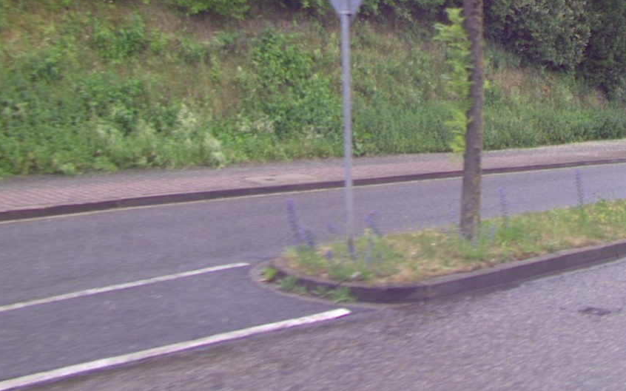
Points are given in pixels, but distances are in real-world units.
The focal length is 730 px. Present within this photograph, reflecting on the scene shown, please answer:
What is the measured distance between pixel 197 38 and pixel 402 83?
6.00 meters

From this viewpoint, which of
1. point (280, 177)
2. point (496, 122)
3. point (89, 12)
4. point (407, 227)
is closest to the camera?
point (407, 227)

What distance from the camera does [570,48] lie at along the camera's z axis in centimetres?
2398

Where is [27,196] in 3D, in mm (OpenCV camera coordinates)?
(-3658, -3, 9795)

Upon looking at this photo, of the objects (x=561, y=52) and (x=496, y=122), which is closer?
(x=496, y=122)

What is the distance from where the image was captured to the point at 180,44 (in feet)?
50.8

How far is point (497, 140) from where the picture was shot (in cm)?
1939

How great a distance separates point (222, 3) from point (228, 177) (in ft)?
20.7

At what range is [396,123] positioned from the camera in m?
17.7

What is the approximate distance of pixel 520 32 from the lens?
76.6 feet

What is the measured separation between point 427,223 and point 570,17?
1727 centimetres

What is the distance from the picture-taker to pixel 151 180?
11.5 metres

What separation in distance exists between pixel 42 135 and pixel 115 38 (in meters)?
3.01

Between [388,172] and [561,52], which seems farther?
[561,52]

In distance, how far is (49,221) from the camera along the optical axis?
8.79 metres

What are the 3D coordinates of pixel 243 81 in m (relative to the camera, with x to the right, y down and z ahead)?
(-1.52, -2.42, 16.12)

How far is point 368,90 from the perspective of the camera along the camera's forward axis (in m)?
18.4

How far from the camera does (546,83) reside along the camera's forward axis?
938 inches

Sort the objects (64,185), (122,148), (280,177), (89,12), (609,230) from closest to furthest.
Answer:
(609,230) → (64,185) → (280,177) → (122,148) → (89,12)

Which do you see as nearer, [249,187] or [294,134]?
[249,187]

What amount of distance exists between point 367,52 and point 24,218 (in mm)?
11784

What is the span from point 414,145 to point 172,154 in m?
6.19

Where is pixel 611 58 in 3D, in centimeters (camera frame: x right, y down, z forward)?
(1050, -463, 2480)
